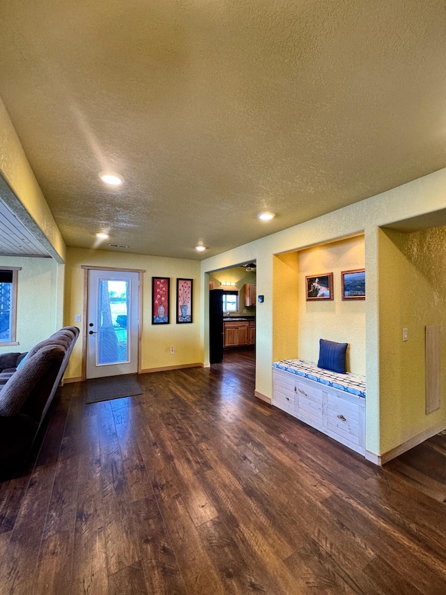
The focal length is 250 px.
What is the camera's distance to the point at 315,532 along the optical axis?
157 cm

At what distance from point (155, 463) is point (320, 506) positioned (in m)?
1.38

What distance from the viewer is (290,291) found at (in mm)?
3764

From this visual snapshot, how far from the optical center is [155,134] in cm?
152

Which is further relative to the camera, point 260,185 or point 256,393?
point 256,393

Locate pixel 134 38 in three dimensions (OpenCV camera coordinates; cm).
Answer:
(-34, -100, 96)

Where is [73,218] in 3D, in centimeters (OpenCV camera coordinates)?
(-180, -95, 301)

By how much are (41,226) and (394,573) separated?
3.49 meters

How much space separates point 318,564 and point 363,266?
270 cm

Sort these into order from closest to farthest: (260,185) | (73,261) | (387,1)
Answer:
(387,1) < (260,185) < (73,261)

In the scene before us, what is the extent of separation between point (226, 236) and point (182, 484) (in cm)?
298

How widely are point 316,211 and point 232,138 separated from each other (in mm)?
1535

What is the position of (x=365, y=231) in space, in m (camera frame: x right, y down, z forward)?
(1.38, -0.64, 2.43)

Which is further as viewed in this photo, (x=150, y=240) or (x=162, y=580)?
(x=150, y=240)

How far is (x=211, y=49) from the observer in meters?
1.01

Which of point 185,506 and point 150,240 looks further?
point 150,240

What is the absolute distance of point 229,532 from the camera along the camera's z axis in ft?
5.13

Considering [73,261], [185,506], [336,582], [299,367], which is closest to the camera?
[336,582]

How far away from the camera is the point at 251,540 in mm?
1514

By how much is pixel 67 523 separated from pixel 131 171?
249 centimetres

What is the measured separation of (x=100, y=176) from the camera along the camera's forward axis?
6.60 ft

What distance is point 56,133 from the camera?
150 centimetres

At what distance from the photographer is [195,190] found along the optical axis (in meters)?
2.25
